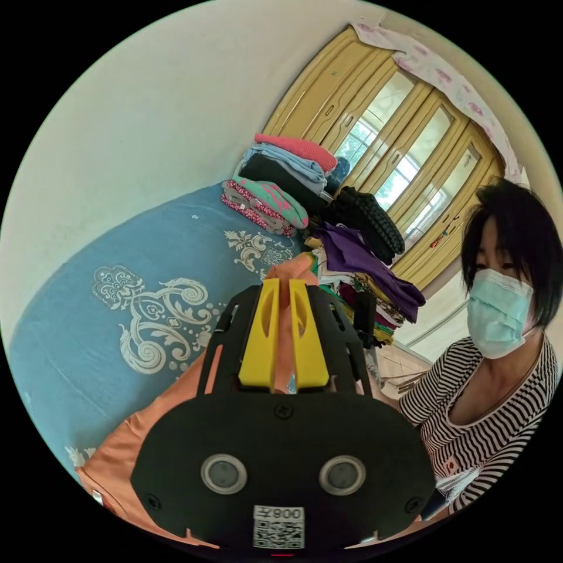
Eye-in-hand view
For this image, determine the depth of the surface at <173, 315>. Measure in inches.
16.7 in
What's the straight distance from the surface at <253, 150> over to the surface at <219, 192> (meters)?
0.393 m
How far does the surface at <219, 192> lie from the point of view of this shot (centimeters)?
103.5 cm
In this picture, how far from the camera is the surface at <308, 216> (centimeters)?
100.6 cm
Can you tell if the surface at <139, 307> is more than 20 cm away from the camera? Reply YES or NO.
YES
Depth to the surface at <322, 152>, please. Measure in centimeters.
80.3 cm
